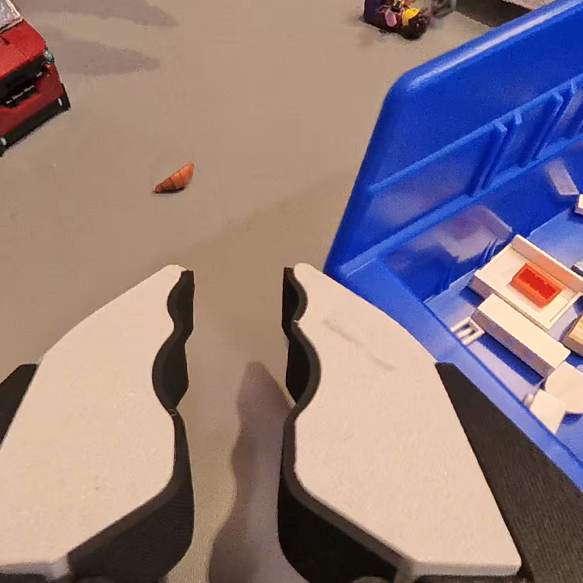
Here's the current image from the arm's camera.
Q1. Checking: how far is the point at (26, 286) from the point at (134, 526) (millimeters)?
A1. 163 mm.

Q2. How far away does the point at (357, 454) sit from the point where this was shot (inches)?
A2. 3.0 in.

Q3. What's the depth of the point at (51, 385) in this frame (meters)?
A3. 0.086 m.

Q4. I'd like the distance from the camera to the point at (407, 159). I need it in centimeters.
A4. 13.6 cm.

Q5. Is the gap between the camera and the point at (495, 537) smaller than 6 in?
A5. Yes.

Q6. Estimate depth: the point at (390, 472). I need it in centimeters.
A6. 7.5 cm.

